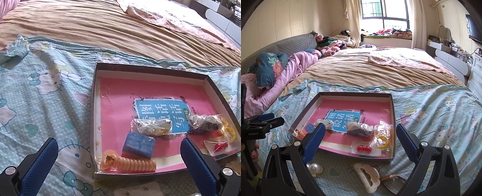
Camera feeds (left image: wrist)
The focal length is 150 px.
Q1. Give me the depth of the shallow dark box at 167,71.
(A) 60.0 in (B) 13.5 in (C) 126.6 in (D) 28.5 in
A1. B

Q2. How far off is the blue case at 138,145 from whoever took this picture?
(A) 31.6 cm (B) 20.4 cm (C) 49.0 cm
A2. B

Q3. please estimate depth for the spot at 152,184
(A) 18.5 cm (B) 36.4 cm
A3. A

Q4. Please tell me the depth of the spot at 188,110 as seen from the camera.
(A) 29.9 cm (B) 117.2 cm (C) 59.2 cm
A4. A

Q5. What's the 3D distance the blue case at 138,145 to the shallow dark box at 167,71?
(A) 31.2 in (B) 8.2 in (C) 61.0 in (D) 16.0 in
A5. B

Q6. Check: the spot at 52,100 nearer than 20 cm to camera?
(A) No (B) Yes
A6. A

